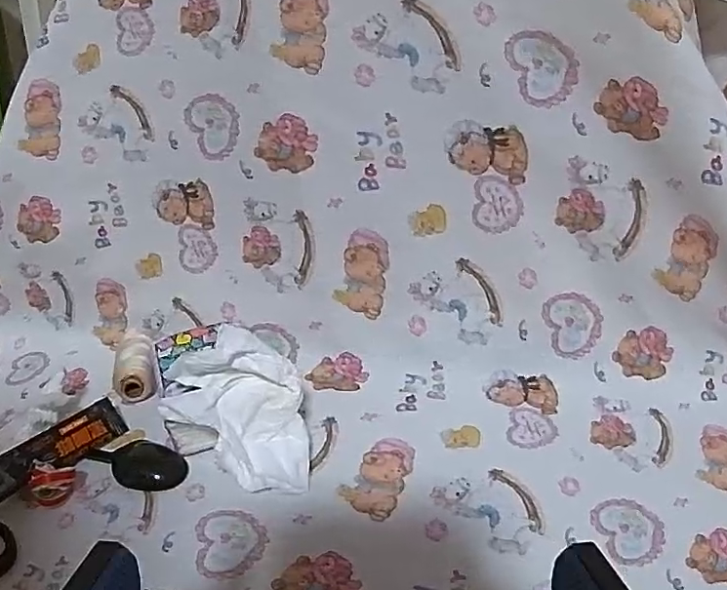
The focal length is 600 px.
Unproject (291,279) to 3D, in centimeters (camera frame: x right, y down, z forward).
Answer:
(-3.9, -0.9, 32.2)

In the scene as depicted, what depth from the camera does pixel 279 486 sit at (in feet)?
0.826

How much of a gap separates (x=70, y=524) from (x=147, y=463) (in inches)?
1.87

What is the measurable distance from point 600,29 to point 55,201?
0.306 m

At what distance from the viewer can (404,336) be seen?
0.319 m

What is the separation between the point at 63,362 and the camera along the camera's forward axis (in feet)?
1.141

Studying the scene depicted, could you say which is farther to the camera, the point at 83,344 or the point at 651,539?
the point at 83,344

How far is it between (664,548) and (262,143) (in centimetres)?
26.4

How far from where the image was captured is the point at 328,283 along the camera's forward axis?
1.044 feet

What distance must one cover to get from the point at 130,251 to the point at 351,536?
0.216 metres

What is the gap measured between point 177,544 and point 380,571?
0.086m

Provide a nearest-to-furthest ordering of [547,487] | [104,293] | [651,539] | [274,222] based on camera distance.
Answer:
[651,539] → [547,487] → [274,222] → [104,293]

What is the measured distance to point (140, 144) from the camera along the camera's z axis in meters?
0.314

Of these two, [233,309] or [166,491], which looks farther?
[233,309]

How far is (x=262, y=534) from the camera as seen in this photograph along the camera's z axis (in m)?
0.228

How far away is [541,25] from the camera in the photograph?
0.243 m

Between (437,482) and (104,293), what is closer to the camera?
(437,482)

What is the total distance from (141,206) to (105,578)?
0.898 ft

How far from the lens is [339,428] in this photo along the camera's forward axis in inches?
11.19

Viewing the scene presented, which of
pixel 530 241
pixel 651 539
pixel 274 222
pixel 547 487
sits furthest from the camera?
pixel 274 222

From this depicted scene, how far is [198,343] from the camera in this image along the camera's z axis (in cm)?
30.1

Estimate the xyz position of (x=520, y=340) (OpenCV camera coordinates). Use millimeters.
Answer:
(83, 23, 309)

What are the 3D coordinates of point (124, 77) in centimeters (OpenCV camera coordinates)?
(-13.0, -12.5, 30.0)
